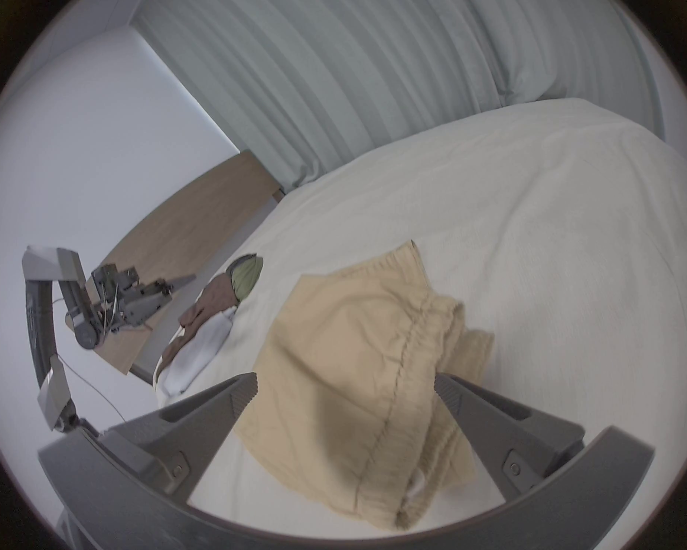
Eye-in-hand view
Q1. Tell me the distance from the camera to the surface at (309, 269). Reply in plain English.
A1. Its depth is about 15.0 inches.

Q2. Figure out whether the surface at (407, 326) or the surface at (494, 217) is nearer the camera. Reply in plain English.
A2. I'd say the surface at (407, 326).

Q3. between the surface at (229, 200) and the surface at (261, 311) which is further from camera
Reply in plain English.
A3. Farther: the surface at (229, 200)

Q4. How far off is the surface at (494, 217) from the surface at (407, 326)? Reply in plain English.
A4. It's about 7.7 inches.

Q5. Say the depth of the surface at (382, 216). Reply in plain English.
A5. Approximately 14.6 inches.

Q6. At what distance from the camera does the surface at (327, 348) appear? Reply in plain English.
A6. Depth: 8.0 inches.

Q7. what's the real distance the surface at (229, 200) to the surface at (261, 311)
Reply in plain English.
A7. Looks like 39.5 inches.

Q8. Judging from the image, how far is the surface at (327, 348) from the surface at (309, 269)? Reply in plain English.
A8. I'd say 8.2 inches.

